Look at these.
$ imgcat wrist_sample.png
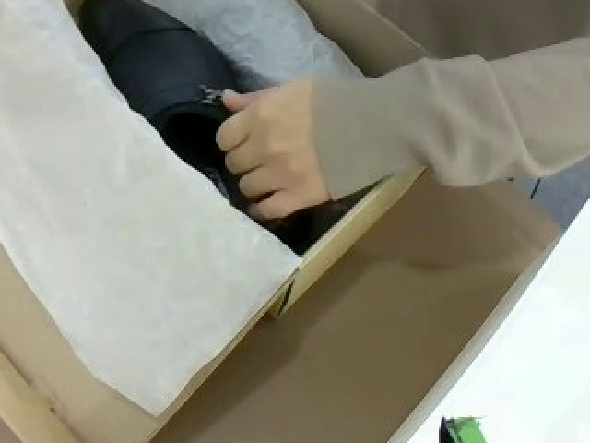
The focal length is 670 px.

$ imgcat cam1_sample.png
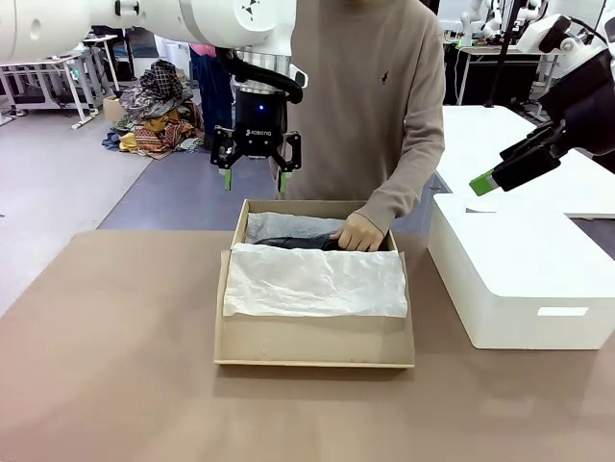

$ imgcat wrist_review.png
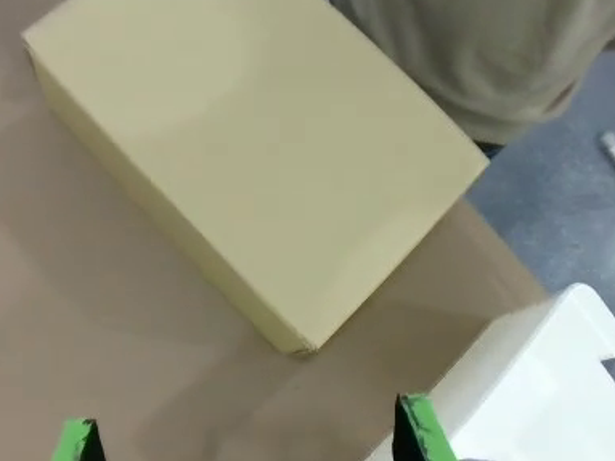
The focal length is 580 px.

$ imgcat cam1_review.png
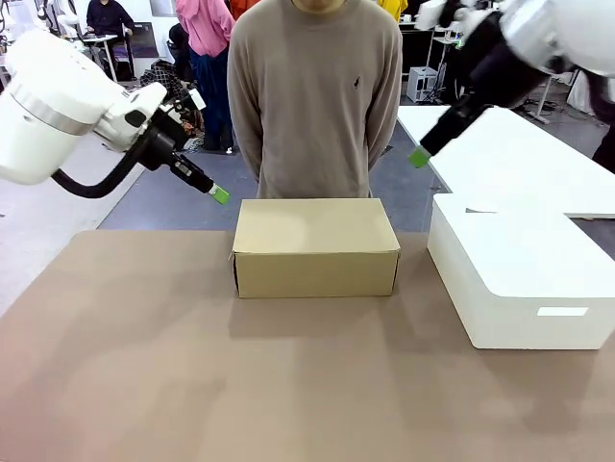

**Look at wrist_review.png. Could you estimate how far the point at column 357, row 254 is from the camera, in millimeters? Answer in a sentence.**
Its depth is about 417mm.

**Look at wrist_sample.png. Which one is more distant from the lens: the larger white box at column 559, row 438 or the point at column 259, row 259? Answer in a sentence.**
The more distant is the larger white box at column 559, row 438.

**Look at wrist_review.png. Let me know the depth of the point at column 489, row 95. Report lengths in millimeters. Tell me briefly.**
Approximately 659mm.

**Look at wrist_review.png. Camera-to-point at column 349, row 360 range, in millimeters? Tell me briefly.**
Maybe 522mm.

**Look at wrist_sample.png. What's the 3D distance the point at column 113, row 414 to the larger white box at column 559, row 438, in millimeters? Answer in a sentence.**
They're about 360mm apart.

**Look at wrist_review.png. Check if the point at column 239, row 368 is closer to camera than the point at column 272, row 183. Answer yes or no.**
No.

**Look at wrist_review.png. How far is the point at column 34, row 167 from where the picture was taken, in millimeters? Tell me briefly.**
About 503mm.

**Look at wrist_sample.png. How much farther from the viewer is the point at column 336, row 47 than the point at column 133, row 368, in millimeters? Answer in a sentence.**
The gap is 109mm.

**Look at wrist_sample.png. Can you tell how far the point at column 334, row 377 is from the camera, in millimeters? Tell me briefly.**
512mm, roughly.

